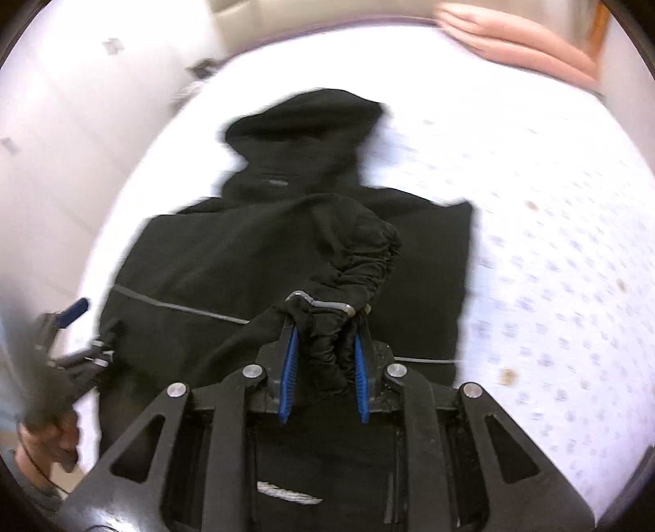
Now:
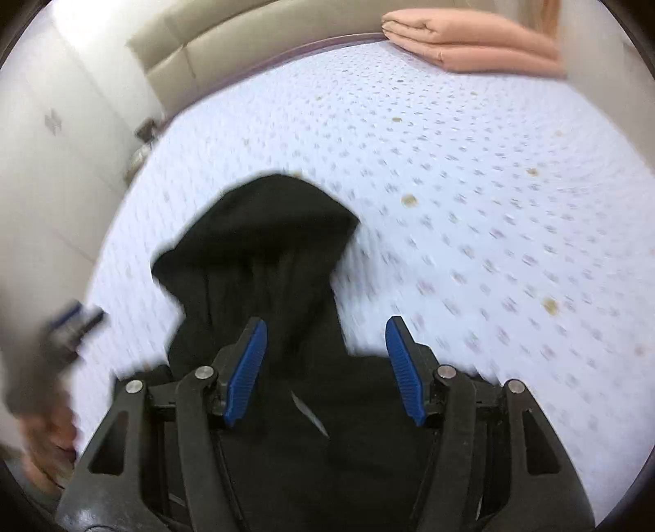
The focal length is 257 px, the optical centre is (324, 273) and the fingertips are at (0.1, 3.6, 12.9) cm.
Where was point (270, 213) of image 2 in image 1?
[330, 105]
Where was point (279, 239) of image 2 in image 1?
[331, 121]
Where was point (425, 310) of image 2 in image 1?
[429, 178]
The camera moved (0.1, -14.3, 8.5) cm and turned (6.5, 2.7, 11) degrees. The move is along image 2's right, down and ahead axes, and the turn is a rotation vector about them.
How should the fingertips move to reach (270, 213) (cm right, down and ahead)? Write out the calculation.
In image 1: (330, 105)
Lens distortion: too large to triangulate
Depth ≈ 25.2 cm
Right of the camera ≈ -5.5 cm
Down from the camera ≈ -6.1 cm
Offset = (right, down, depth) - fingertips = (-5.5, -6.1, 25.2) - (0.1, 3.6, 12.9) = (-5.6, -9.7, 12.3) cm
Would the fingertips close on that exact spot? no
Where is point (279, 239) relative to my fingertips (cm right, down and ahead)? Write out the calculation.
In image 1: (331, 121)
Lens distortion: too large to triangulate
Depth ≈ 25.4 cm
Right of the camera = (x - centre x) · depth / focal length = (279 - 324) · 25.4 / 257 = -4.4 cm
Down from the camera = (y - centre y) · depth / focal length = (239 - 273) · 25.4 / 257 = -3.4 cm
Offset = (right, down, depth) - fingertips = (-4.4, -3.4, 25.4) - (0.1, 3.6, 12.9) = (-4.5, -7.0, 12.5) cm
Would the fingertips close on that exact spot? no
